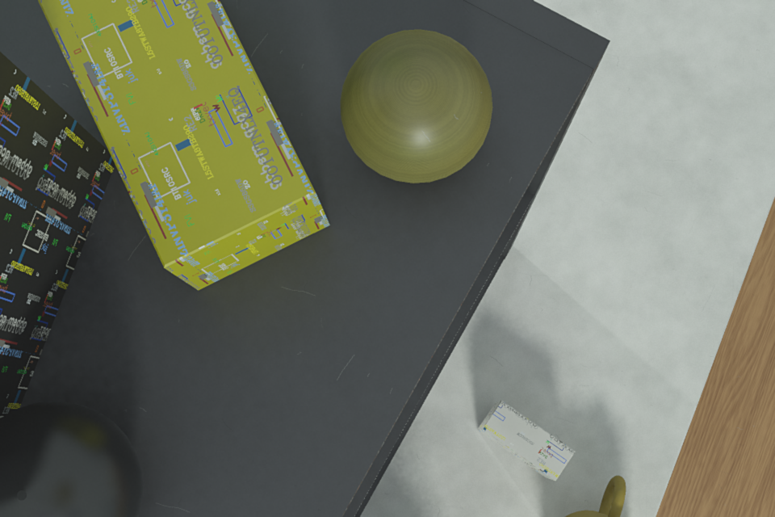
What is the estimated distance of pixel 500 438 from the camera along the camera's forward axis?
101.1 cm

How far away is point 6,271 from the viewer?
0.456 metres

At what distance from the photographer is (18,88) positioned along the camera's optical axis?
1.353ft

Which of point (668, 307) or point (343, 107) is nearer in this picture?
point (343, 107)

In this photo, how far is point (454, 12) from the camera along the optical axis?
0.546 m

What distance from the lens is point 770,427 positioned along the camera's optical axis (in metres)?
1.945

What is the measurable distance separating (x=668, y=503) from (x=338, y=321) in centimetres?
153.6

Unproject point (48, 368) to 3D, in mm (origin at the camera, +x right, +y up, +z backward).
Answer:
(-154, -50, -526)

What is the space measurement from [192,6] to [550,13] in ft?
0.564

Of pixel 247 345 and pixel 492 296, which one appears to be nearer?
pixel 247 345

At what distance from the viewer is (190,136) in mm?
466

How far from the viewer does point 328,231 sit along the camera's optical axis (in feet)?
1.746

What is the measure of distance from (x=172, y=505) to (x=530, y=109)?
24.2cm

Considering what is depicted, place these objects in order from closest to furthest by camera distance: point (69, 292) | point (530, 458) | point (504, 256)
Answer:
point (69, 292) < point (530, 458) < point (504, 256)

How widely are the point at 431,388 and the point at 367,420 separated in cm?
57.3

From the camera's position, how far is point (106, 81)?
470 mm

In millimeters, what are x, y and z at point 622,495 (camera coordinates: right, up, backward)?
(203, -205, -1003)

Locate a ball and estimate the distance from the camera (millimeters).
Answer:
(416, 106), 473 millimeters
